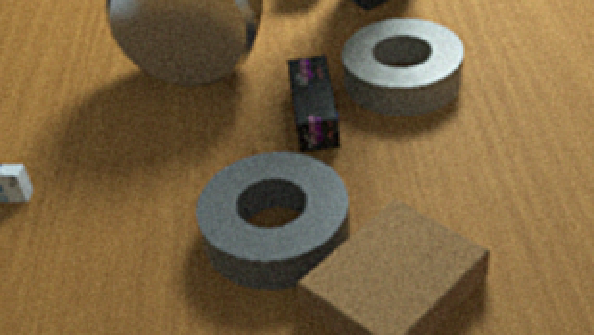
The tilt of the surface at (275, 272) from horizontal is 90°.
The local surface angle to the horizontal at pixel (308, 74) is 0°.
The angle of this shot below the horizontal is 42°.
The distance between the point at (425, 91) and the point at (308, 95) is 6.0 cm.
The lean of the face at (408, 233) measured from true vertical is 90°.
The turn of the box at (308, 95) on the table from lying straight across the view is 85°.
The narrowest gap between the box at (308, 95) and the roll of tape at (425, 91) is 0.9 cm.
